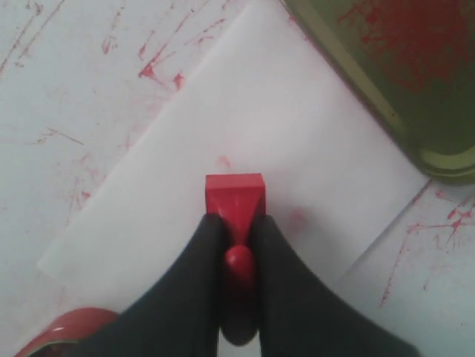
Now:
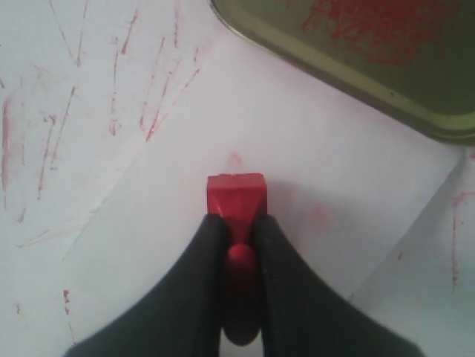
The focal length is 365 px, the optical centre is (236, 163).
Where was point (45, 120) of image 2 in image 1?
[28, 7]
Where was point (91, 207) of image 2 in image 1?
[50, 124]
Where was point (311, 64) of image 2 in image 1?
[335, 58]
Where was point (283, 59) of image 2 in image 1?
[311, 43]
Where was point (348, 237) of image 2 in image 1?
[307, 235]
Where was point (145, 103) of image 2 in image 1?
[152, 32]
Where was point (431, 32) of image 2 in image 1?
[445, 70]
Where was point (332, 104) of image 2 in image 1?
[338, 104]
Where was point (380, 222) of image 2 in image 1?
[341, 228]
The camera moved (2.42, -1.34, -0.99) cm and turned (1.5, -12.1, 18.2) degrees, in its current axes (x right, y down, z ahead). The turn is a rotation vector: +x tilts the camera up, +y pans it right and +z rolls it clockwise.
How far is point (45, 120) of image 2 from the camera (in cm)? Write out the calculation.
Same point in image 1: (28, 7)
Lens distortion: small
With the camera's turn undone = (28, 7) rotated by (-1.5, 12.1, -18.2) degrees = (89, 86)
Shift in x = 89 − 45 = 44 px
Pixels from centre = 89 − 236 = -147 px
Depth = (focal length × move right − pixels from centre × move ahead) / shift = (365 × 2.42 − (-147) × (-0.99)) / 44 = (883.3 − 145.53) / 44 = 737.77 / 44 = 16.8 cm
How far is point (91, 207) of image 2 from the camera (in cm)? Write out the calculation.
Same point in image 1: (50, 124)
Lens distortion: small
With the camera's turn undone = (50, 124) rotated by (-1.5, 12.1, -18.2) degrees = (137, 180)
Shift in x = 137 − 91 = 46 px
Pixels from centre = 137 − 236 = -99 px
Depth = (focal length × move right − pixels from centre × move ahead) / shift = (365 × 2.42 − (-99) × (-0.99)) / 46 = (883.3 − 98.01) / 46 = 785.29 / 46 = 17.1 cm
